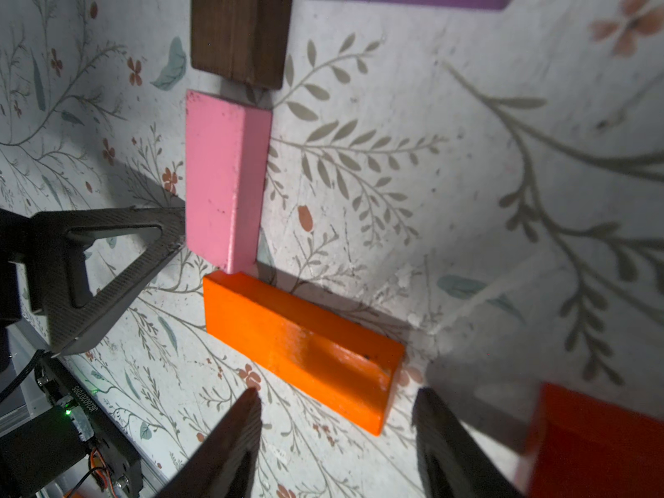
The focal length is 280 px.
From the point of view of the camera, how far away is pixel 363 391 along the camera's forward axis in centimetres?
9.5

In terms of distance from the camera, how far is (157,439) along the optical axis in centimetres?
24.6

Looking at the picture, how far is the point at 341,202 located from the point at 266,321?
52mm

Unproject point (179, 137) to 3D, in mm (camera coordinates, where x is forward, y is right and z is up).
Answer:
(131, -70, 48)

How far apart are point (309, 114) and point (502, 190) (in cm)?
6.4

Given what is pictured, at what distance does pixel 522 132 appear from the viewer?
0.07m

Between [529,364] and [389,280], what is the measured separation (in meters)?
0.05

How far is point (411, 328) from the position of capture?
0.313 feet

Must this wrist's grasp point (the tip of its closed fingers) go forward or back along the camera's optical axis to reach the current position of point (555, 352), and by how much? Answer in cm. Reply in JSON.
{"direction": "back", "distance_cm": 2.1}

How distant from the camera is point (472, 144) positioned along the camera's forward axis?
7.2 centimetres

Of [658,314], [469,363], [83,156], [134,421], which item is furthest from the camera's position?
[134,421]

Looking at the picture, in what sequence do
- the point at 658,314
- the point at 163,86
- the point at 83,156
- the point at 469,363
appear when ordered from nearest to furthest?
the point at 658,314
the point at 469,363
the point at 163,86
the point at 83,156

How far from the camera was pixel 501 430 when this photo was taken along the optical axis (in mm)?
88

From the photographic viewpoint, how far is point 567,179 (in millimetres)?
64

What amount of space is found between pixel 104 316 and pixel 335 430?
11.3 cm

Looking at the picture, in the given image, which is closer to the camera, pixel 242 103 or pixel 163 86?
pixel 242 103

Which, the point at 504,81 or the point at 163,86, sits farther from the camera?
the point at 163,86

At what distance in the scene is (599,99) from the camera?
0.190ft

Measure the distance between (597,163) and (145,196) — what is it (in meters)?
0.19

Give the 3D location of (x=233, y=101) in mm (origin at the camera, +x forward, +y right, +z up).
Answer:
(96, -33, 47)

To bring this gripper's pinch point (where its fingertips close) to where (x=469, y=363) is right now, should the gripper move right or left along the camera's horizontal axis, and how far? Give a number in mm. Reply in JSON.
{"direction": "right", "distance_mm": 40}

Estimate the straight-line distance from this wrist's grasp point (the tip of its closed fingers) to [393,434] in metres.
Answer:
0.03

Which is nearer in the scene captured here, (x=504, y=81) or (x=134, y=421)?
(x=504, y=81)

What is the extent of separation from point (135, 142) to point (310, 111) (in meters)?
0.11

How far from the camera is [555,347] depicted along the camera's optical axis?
2.92 inches

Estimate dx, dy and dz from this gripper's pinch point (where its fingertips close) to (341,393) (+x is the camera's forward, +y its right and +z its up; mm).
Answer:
(4, 0, 1)

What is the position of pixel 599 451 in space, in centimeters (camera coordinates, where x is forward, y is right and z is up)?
(6.2, 6.1, -4.3)
